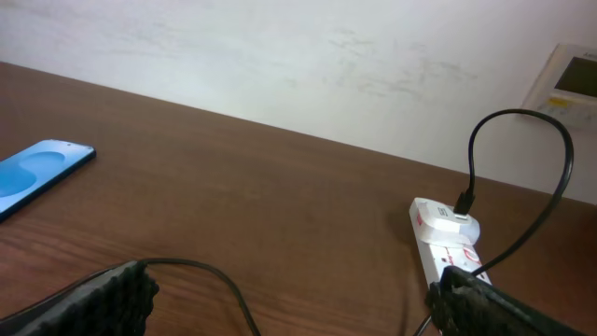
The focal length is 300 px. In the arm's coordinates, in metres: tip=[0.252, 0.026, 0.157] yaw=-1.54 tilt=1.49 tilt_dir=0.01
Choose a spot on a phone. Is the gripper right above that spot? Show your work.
Phone: at (34, 169)
Going straight down, the gripper lands: below the picture
Gap right in the picture ≈ -0.290 m
Gap up in the picture ≈ 0.243 m
Picture right, in the arm's axes = (cos(yaw), sin(yaw)) = (cos(-1.54), sin(-1.54)) = (0.031, -1.000)
Picture up, in the arm's axes = (-sin(yaw), cos(yaw)) = (1.000, 0.031)
Move = gap right * picture right + gap up * picture up = -0.290 * (0.031, -1.000) + 0.243 * (1.000, 0.031) = (0.234, 0.298) m
Target = tip + move = (0.252, 0.026) + (0.234, 0.298) = (0.486, 0.324) m
Length of the move = sqrt(0.234^2 + 0.298^2) = 0.379 m
Lined up (within 0.02 m)? 0.379 >= 0.02, so no
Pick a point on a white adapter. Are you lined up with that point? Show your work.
White adapter: at (446, 230)
Going straight down, the gripper lands: below the picture
Gap right in the picture ≈ 0.200 m
Gap up in the picture ≈ 0.205 m
Picture right, in the arm's axes = (cos(yaw), sin(yaw)) = (cos(-1.54), sin(-1.54)) = (0.031, -1.000)
Picture up, in the arm's axes = (-sin(yaw), cos(yaw)) = (1.000, 0.031)
Move = gap right * picture right + gap up * picture up = 0.200 * (0.031, -1.000) + 0.205 * (1.000, 0.031) = (0.211, -0.194) m
Target = tip + move = (0.252, 0.026) + (0.211, -0.194) = (0.463, -0.168) m
Length of the move = sqrt(0.211^2 + (-0.194)^2) = 0.287 m
Lined up (within 0.02 m)? 0.287 >= 0.02, so no
